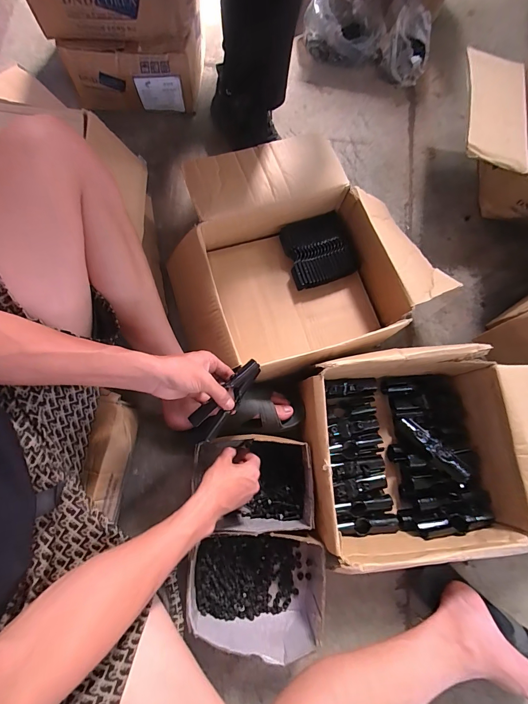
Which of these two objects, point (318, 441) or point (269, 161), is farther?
point (269, 161)

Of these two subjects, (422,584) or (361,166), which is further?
(361,166)

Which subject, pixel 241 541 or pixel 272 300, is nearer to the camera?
pixel 241 541

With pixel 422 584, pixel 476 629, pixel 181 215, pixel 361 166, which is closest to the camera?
pixel 476 629

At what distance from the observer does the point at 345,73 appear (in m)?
0.891

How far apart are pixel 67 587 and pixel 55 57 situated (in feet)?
3.484

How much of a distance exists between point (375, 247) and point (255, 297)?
0.825ft

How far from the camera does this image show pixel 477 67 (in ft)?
2.362

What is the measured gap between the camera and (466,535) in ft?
1.865

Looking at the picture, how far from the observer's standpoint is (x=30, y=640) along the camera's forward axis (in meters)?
0.294

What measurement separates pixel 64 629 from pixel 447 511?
57.6 centimetres

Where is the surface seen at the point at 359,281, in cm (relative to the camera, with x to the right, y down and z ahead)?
(19.5, -14.9, 69.9)

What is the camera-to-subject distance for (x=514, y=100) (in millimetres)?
702

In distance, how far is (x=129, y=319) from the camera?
1.560 ft

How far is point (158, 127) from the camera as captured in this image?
788 mm

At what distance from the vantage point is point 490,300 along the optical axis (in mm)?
768

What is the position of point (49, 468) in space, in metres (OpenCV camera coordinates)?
(-0.261, 0.139, 0.389)

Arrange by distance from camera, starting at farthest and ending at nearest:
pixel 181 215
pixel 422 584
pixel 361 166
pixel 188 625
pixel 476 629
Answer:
1. pixel 361 166
2. pixel 181 215
3. pixel 422 584
4. pixel 476 629
5. pixel 188 625

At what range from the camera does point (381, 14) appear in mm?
901

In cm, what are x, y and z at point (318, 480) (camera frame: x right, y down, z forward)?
(8.2, 19.6, 51.9)

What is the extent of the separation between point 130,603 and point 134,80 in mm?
947

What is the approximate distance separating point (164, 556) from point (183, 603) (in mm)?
135

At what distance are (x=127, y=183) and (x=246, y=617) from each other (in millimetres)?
798
